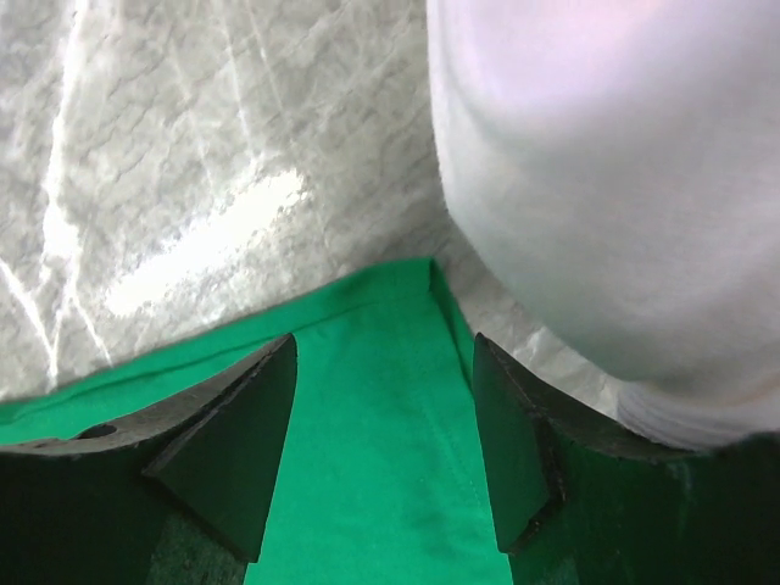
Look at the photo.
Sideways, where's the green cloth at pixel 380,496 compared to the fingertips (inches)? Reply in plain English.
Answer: 0.1 in left, roughly.
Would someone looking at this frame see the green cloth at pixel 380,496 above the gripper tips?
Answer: No.
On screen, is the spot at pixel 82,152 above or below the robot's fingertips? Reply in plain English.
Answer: The spot at pixel 82,152 appears above the robot's fingertips in the picture.
